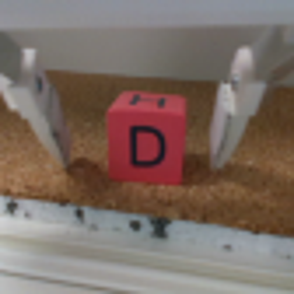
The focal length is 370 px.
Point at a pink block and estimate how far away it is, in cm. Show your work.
Pixel: (145, 131)
Endpoints: (110, 138), (183, 138)
Span in pixels = 183 - 110 = 73 px
Real span ≈ 3.3 cm
Distance from the camera = focal length × real span / span in pixels = 370 × 3.3 / 73 = 16.7 cm
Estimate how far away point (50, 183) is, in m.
0.167
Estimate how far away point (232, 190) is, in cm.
16.6
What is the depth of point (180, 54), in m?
0.437
